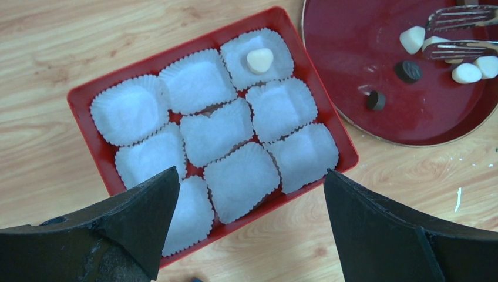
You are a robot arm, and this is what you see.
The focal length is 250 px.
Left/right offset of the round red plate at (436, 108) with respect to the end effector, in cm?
25.7 cm to the right

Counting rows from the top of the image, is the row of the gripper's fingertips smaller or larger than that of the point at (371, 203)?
smaller

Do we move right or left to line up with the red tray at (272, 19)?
right

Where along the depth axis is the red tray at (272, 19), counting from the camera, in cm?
about 30.3 cm

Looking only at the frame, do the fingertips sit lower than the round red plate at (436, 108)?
yes

